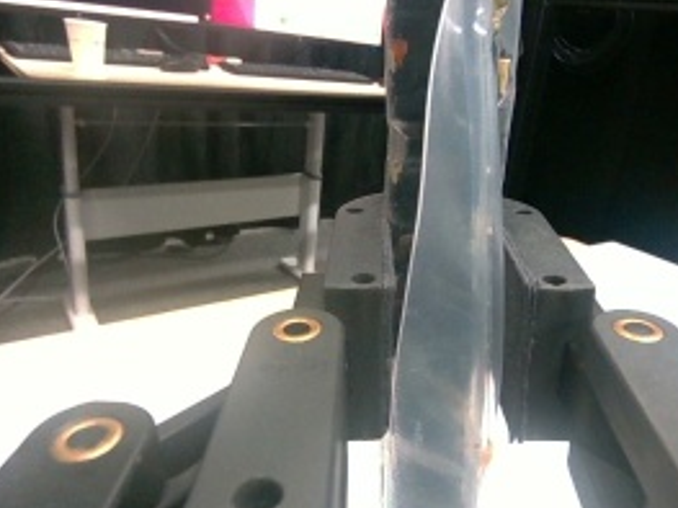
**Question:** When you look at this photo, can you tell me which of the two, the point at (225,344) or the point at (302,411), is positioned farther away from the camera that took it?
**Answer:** the point at (225,344)

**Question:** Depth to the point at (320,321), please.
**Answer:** approx. 0.08 metres

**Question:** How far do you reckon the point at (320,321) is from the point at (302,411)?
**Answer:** approx. 0.02 metres

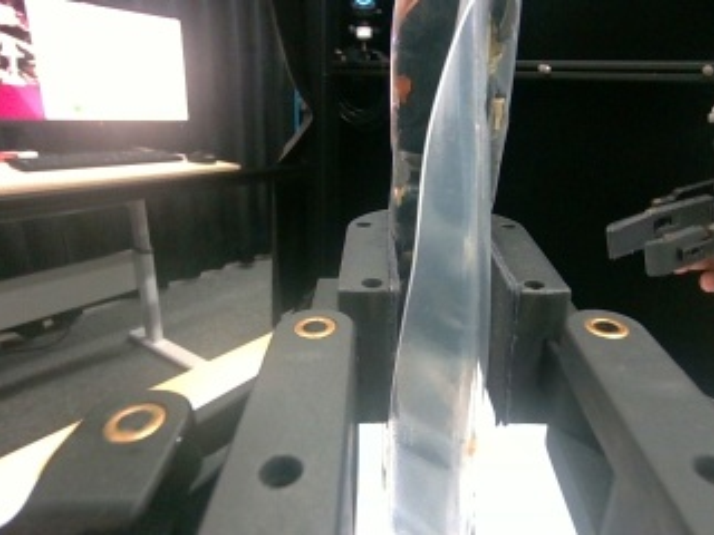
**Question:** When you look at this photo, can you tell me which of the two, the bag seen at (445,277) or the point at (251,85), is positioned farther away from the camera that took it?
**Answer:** the point at (251,85)

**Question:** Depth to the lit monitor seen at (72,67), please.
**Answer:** approx. 1.46 metres

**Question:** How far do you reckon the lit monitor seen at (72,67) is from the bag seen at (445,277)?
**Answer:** approx. 1.71 metres

